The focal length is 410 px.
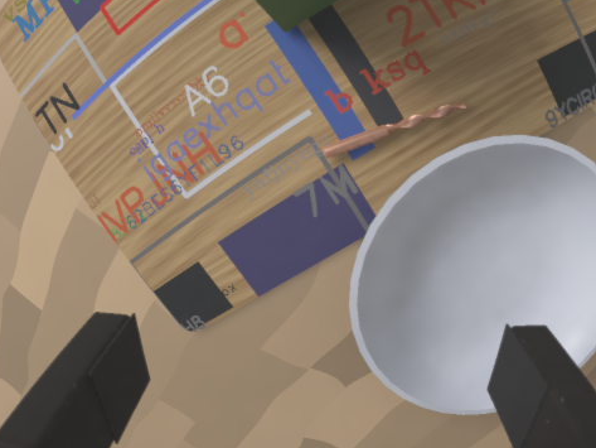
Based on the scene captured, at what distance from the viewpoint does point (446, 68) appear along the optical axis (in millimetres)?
151

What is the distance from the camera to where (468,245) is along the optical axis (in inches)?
6.65

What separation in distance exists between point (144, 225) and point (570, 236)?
19.7 centimetres

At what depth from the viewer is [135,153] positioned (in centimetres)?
17.5

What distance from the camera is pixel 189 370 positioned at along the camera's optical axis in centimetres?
21.0

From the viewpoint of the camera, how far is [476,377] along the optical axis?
17.7cm

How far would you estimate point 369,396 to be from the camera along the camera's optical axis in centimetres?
20.5

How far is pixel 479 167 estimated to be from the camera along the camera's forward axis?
149mm

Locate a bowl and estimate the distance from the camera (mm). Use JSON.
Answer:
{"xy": [488, 266], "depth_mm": 171}

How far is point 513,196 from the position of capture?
0.159 metres

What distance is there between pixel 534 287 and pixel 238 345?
149 millimetres

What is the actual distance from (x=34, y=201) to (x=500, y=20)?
237mm

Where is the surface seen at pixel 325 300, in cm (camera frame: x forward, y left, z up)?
(18.9, -1.3, -3.6)

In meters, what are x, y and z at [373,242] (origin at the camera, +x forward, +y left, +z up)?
(0.151, -0.028, -0.007)

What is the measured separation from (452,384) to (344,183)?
107 mm
